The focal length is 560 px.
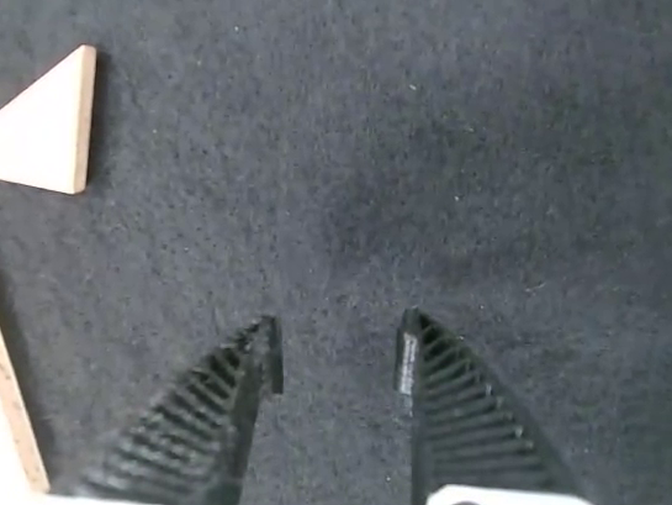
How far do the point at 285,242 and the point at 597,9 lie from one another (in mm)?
90

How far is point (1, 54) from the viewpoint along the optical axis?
13.8 centimetres

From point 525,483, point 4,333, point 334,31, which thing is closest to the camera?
point 525,483

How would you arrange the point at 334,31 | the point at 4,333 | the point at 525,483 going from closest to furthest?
the point at 525,483
the point at 334,31
the point at 4,333

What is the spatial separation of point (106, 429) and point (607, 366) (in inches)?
5.39

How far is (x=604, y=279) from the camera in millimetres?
141

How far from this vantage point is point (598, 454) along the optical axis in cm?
15.1

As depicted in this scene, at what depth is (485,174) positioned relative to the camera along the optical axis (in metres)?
0.138

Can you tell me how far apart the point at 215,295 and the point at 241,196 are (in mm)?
27

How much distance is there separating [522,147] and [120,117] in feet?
0.325

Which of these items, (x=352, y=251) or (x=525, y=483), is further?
(x=352, y=251)

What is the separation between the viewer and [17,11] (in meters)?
0.136

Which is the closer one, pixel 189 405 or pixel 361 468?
pixel 189 405

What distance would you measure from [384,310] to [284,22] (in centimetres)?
7.5

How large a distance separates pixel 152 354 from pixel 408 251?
0.075 m

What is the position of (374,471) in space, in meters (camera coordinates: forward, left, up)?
(0.155, -0.011, -0.060)

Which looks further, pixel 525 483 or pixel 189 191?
pixel 189 191

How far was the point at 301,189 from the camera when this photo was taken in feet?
0.461

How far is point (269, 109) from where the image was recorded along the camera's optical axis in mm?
137

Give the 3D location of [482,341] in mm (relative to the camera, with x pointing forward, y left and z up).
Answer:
(146, -38, -23)

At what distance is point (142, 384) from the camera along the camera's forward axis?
154 millimetres

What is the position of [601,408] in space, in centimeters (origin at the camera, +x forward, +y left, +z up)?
(14.8, -6.9, -4.0)

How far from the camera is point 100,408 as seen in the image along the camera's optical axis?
0.514ft
